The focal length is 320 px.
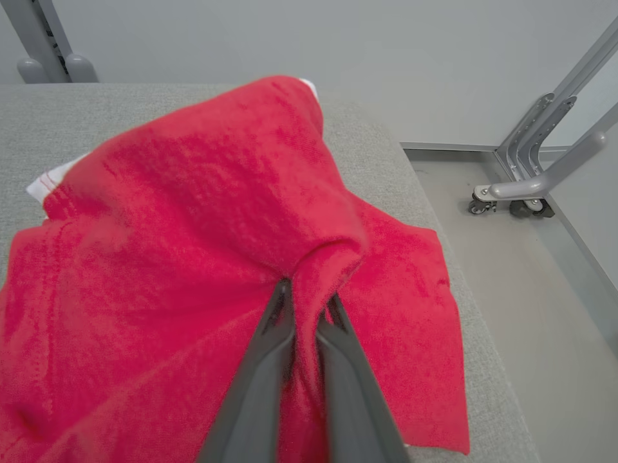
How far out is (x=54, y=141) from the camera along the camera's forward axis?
270 mm

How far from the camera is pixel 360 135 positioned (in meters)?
0.339

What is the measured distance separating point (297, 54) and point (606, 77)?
68.7 centimetres

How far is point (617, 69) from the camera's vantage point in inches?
27.18

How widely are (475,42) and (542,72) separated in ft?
0.677

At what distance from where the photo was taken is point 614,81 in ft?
2.300

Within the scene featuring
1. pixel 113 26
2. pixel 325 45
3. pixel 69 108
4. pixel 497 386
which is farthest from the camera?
pixel 325 45

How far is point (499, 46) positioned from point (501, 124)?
23.6cm

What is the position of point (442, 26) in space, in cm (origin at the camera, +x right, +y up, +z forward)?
(23.8, 36.8, 59.4)

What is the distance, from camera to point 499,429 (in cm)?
18.2

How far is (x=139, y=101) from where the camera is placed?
32.1 centimetres

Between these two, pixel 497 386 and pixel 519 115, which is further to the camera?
pixel 519 115

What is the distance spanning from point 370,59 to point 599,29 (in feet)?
1.541

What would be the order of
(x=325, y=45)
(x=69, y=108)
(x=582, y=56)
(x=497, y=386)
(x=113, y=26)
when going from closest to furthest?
(x=497, y=386), (x=69, y=108), (x=113, y=26), (x=325, y=45), (x=582, y=56)

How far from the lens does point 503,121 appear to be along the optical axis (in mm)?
822

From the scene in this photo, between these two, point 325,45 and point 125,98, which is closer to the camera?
point 125,98

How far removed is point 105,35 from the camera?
0.505 meters

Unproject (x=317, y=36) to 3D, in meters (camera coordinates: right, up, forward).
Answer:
(0.014, 0.337, 0.571)

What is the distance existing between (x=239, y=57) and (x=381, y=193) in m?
0.442

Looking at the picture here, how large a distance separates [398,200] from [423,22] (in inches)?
18.57

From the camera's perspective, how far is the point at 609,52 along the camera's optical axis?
2.171 ft

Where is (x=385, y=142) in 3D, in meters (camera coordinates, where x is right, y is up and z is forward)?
(0.078, 0.091, 0.336)
